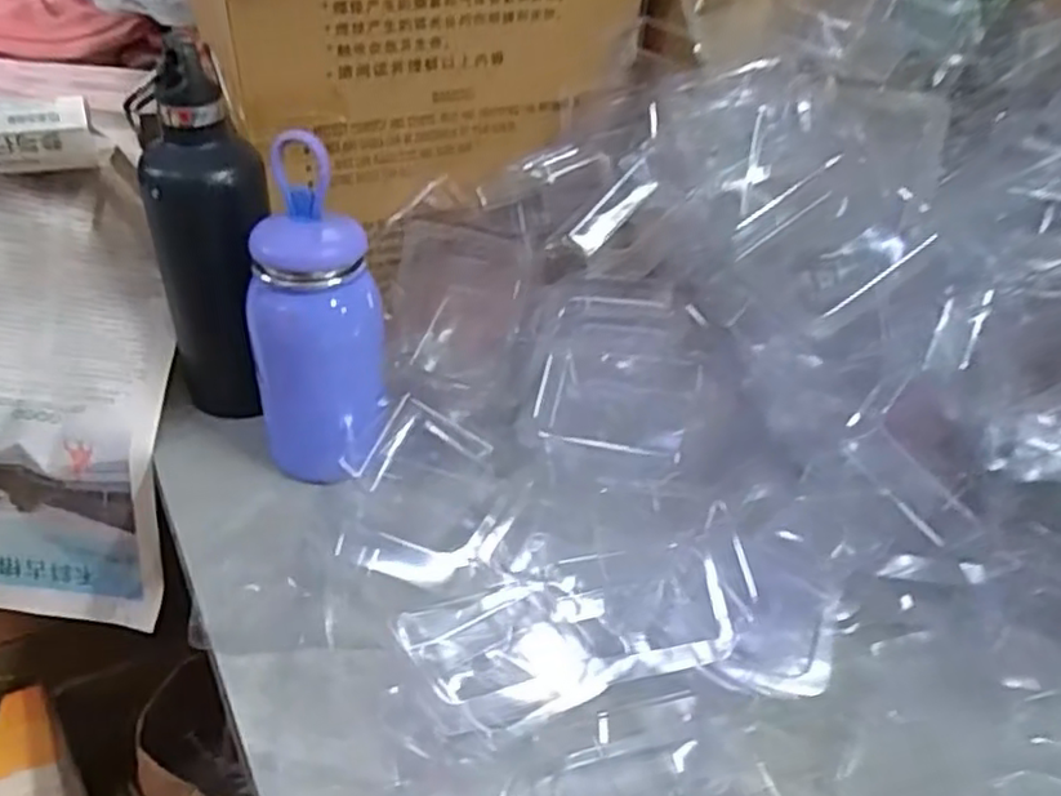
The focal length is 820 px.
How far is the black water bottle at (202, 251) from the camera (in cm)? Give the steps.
Edges: (171, 37), (254, 417)
Actual size ≈ 23.8 cm
Size in pixels = √((254 - 171)² + (417 - 37)²) = 389 px
Depth = focal length · actual size / size in pixels = 820 · 23.8 / 389 = 50.2 cm
